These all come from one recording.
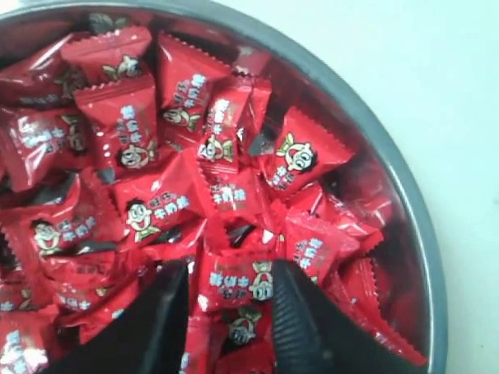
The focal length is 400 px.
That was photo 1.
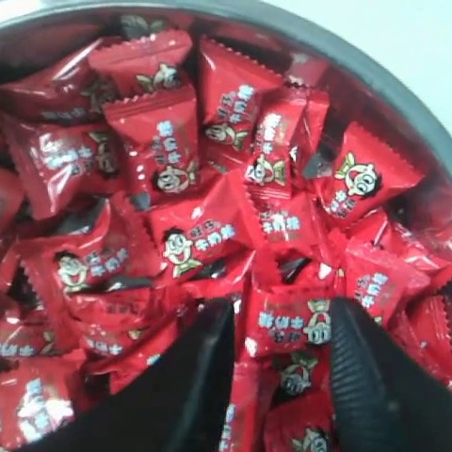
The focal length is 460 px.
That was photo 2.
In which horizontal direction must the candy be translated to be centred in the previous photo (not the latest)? Right.
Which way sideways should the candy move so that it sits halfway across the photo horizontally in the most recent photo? Right.
